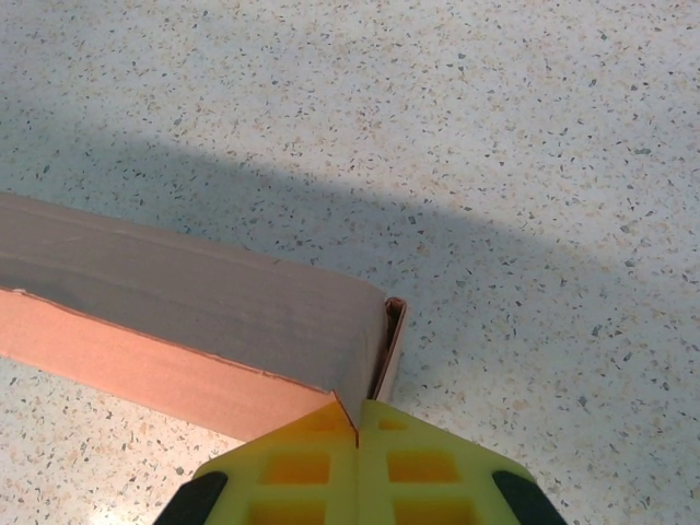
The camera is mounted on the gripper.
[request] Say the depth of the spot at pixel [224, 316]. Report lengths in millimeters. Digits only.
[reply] 96
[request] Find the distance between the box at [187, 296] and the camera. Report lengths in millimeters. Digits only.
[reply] 102
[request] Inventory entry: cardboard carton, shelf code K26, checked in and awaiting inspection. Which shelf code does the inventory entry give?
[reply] Shelf code K26
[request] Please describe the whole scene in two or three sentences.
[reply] A long brown cardboard box lies on a pale speckled surface, reaching in from the left edge of the photo. Its near side is brightly lit and looks orange-pink, while its top is in shade and a shadow falls behind it. The yellow fingers of a gripper are at the bottom, close to the end of the box.
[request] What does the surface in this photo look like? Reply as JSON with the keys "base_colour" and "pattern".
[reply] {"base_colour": "pale grey or off-white", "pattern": "small dark and tan speckles"}
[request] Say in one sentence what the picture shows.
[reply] The picture shows a long cardboard box on a speckled surface, with a pair of yellow gripper fingers at the bottom edge.
